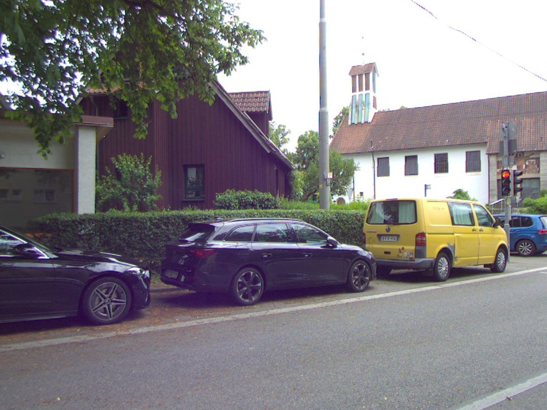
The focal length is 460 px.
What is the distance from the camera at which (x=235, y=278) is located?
7.56 m

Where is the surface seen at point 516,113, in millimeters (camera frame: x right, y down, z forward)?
(26172, -9455, 50634)

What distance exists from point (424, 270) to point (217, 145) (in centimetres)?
980

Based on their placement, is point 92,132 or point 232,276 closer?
point 232,276

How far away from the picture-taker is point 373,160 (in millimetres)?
55990

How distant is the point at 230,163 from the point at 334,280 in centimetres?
957

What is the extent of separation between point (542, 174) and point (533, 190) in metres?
1.88

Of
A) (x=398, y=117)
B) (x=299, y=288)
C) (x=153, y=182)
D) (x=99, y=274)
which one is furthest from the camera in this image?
(x=398, y=117)

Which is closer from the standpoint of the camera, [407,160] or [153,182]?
[153,182]

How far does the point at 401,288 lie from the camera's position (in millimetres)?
9322

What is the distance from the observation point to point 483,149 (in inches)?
1889

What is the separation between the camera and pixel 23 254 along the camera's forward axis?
18.1 ft

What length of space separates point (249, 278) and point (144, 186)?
8.90m

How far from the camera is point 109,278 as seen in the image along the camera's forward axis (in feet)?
20.0

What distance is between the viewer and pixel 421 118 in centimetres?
5645

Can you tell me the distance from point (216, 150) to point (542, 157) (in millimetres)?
39706

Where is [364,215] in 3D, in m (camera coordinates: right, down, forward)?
(2.29, 0.26, 11.74)

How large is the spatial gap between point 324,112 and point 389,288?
7.03 metres

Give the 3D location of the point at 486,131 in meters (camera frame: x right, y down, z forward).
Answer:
(22.77, -7.57, 50.02)

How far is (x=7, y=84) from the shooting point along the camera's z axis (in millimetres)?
9186

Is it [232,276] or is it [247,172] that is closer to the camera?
[232,276]

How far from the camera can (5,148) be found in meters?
12.6

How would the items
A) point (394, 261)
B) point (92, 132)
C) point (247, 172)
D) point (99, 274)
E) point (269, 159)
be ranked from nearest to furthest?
point (99, 274), point (394, 261), point (92, 132), point (247, 172), point (269, 159)
